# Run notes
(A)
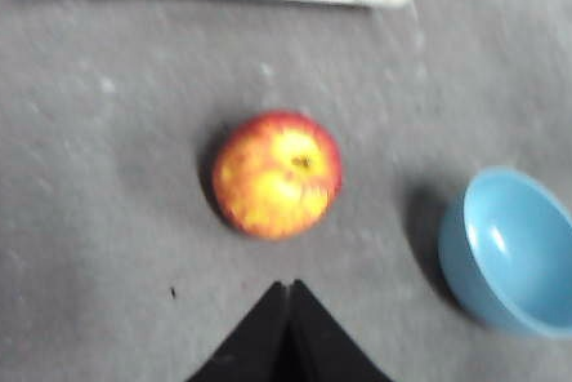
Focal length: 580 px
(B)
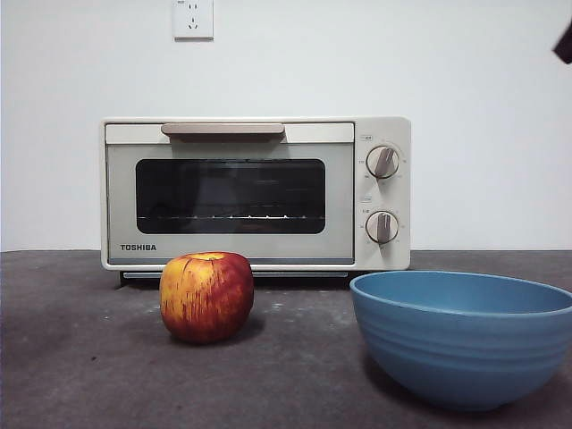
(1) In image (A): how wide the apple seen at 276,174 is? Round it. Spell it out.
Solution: Seven centimetres.
